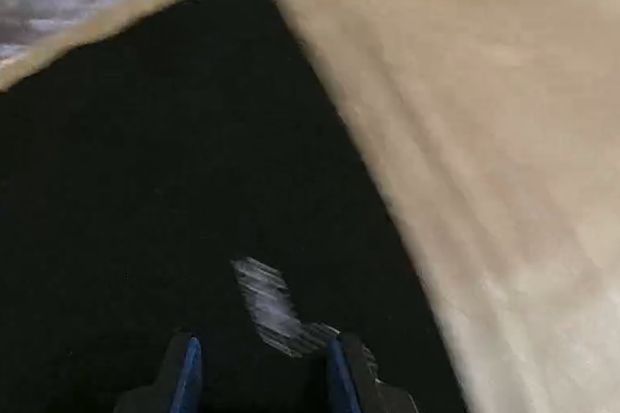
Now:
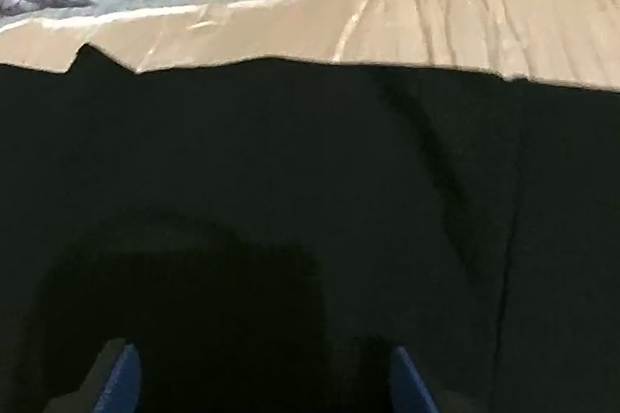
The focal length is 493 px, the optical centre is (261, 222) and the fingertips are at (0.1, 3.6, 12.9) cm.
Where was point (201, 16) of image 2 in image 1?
[33, 53]
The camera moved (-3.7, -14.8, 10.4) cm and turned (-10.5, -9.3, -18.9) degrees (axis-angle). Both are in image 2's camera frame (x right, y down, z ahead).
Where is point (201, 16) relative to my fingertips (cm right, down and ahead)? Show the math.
Match in image 1: (33, 53)
Lens distortion: too large to triangulate
Depth by eye ≈ 26.7 cm
Right of the camera ≈ -3.5 cm
Down from the camera ≈ -12.0 cm
From the fingertips = (right, down, depth) − fingertips = (-3.5, -12.0, 26.7) − (0.1, 3.6, 12.9) = (-3.6, -15.6, 13.8) cm
Between the fingers? no
